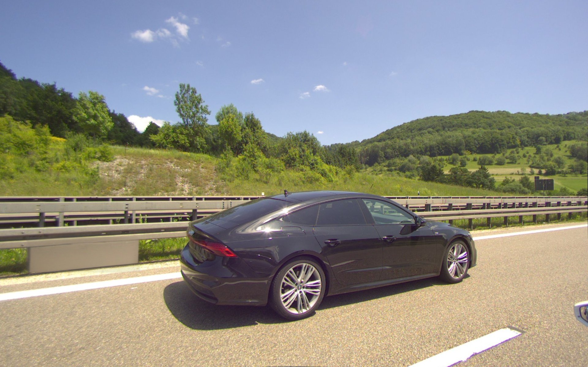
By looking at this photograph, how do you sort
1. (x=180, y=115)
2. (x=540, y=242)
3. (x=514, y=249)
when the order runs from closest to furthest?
(x=514, y=249), (x=540, y=242), (x=180, y=115)

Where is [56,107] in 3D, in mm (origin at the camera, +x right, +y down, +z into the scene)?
(-51162, -16063, 64353)

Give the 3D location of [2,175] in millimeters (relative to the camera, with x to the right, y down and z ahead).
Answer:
(-22461, -793, 23054)

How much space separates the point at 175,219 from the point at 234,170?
89.6ft

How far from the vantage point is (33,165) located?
25.2 metres

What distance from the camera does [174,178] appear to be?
29.5 meters

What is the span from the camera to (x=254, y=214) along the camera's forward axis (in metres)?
3.39

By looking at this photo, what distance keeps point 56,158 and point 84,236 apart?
2856 cm

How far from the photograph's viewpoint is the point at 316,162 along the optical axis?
134 feet

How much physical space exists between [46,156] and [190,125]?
1182 inches

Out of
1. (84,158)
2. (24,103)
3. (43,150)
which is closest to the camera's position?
(43,150)

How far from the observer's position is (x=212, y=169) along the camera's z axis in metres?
34.1

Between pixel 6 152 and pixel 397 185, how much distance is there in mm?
42933

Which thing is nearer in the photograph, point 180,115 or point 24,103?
point 180,115

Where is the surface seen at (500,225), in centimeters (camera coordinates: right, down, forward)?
(834, 158, 1232)

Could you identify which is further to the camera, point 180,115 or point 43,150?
point 180,115

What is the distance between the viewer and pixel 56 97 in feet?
217

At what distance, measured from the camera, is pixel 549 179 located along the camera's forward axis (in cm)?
5599

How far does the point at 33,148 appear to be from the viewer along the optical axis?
88.8 ft

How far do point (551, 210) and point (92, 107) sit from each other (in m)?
40.2

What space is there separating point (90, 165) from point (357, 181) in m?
30.6

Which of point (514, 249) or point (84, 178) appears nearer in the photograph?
point (514, 249)

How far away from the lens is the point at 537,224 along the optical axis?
12330 mm
